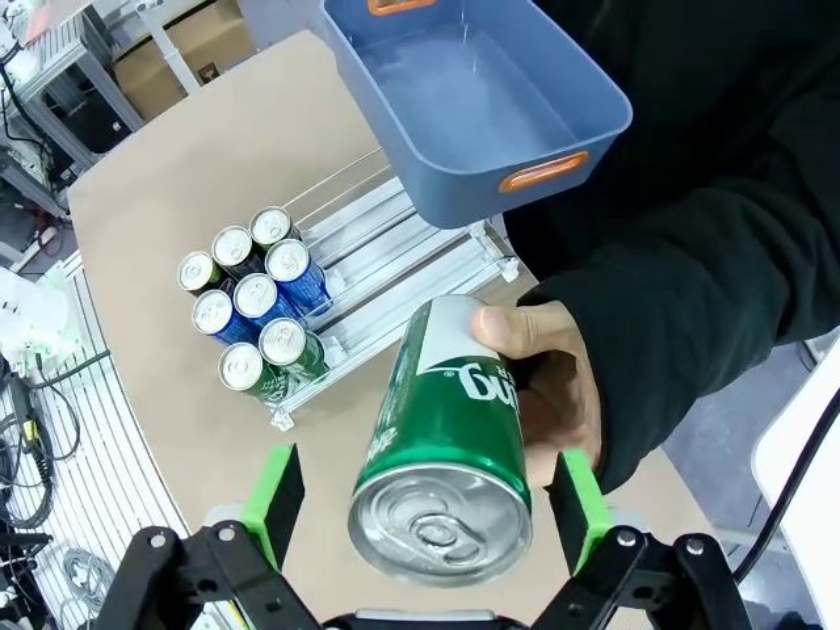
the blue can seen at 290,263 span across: 5.0 centimetres
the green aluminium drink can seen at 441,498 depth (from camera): 14.0 centimetres
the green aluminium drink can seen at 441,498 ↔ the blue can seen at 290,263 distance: 41.7 centimetres
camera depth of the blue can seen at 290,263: 50.9 centimetres
